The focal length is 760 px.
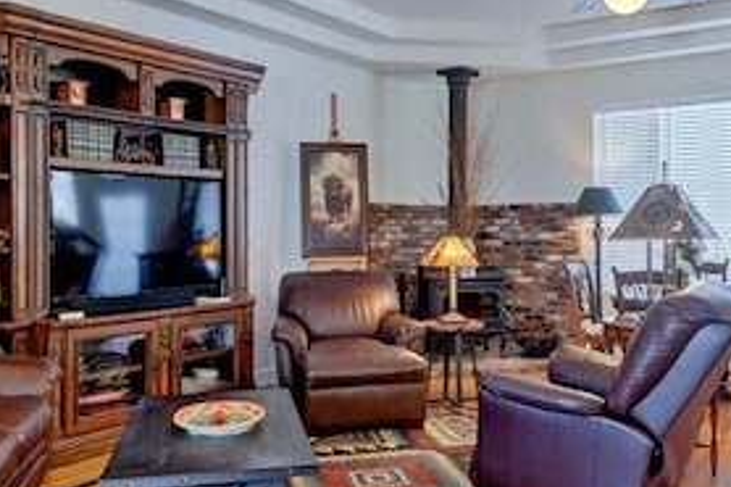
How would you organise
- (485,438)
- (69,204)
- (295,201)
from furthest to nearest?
(295,201)
(69,204)
(485,438)

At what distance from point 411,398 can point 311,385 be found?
2.01 feet

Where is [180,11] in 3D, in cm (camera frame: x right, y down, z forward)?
(-130, -164, 545)

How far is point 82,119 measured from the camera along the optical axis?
4.56m

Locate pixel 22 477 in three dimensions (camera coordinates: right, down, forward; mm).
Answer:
(-1390, 952, 3178)

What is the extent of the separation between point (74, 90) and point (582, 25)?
4304mm

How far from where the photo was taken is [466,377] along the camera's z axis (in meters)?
6.41

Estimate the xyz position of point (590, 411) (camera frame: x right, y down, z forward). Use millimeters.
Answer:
(909, 676, 3046)

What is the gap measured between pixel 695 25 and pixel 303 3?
3.14 metres

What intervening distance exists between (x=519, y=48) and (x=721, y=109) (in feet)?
6.03

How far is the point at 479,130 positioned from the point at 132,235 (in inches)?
156

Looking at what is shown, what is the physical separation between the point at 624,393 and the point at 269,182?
12.9 feet

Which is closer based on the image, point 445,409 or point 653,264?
point 445,409

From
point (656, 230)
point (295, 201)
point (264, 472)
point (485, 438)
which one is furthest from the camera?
point (295, 201)

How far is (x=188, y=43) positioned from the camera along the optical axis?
18.3ft

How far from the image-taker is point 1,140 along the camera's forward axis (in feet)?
13.7

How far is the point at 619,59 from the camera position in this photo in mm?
6736

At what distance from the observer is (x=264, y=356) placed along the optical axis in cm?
626

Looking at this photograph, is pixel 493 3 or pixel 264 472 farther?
pixel 493 3

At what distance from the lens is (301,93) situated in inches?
260

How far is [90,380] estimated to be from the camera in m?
4.39

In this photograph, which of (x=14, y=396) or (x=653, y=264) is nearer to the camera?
(x=14, y=396)

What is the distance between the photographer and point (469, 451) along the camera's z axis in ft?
14.0
